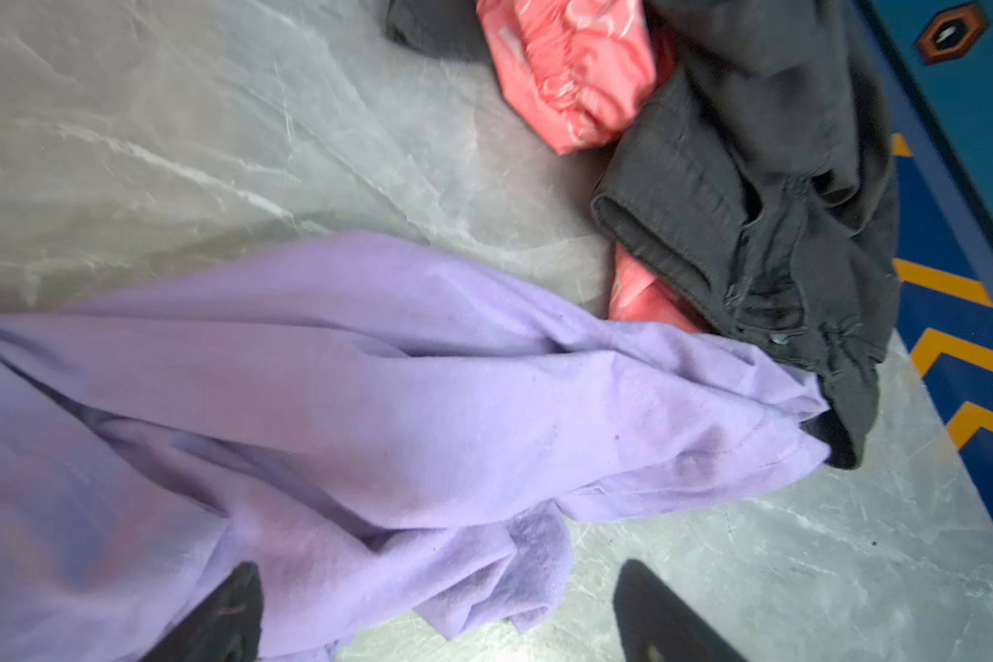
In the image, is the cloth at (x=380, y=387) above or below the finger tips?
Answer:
The cloth at (x=380, y=387) appears above the finger tips in the image.
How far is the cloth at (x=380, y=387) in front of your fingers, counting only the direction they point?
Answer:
7.7 centimeters.
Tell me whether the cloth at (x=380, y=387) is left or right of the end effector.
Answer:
Going by the photo, left.
